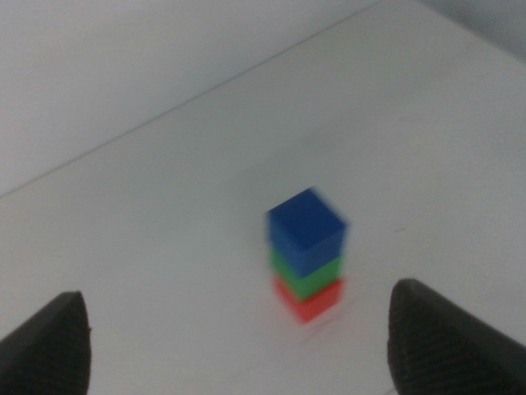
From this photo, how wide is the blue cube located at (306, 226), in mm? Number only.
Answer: 67
